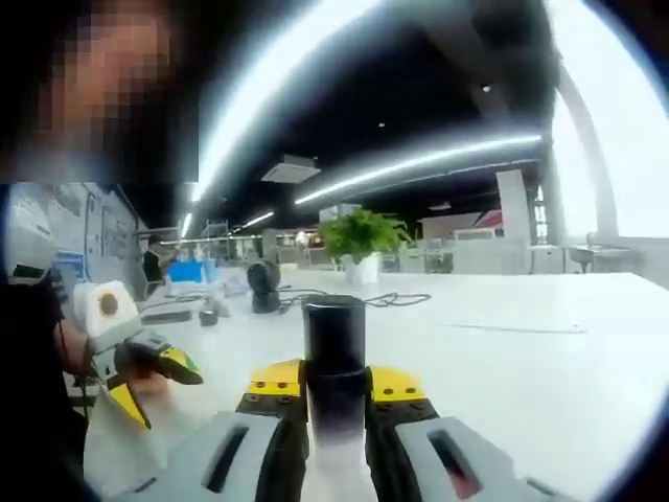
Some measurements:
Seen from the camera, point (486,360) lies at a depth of 0.229 m.
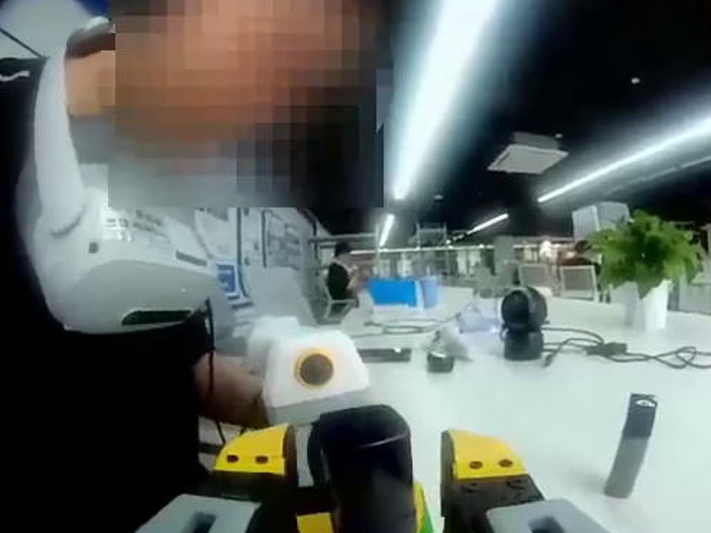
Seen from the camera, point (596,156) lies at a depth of 3.141 m.
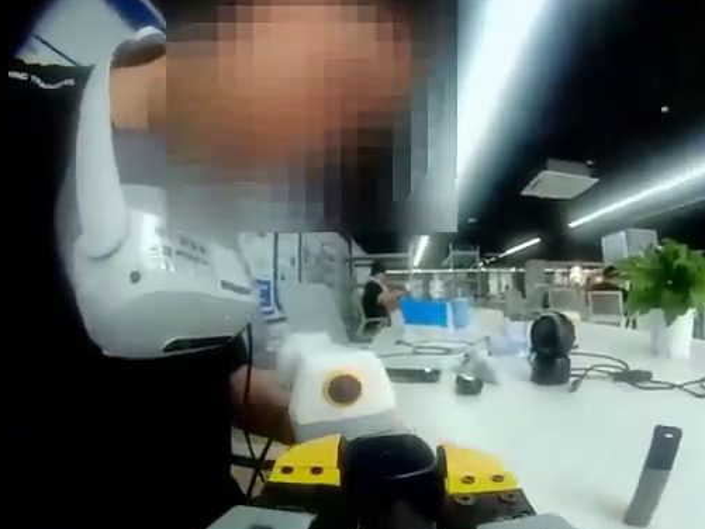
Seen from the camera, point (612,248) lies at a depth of 3.416 m.
